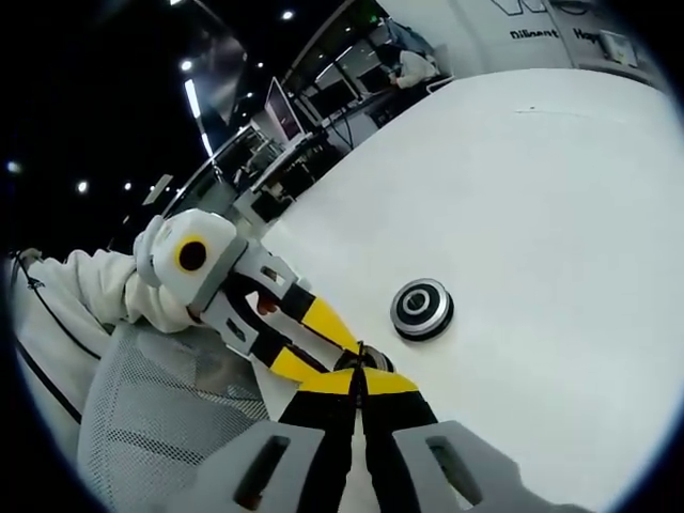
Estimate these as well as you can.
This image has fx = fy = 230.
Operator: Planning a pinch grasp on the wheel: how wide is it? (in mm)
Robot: 41
